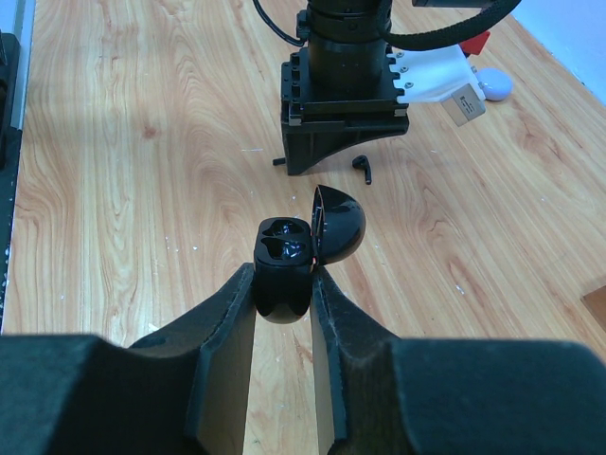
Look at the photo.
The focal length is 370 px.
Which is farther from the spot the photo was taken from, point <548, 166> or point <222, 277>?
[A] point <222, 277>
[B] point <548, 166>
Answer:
B
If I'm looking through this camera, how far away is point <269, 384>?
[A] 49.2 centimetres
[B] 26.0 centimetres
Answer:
B
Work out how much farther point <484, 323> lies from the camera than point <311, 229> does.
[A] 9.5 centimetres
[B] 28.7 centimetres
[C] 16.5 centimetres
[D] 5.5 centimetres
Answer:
C
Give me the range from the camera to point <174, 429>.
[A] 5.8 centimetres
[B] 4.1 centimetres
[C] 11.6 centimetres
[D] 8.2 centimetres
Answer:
A
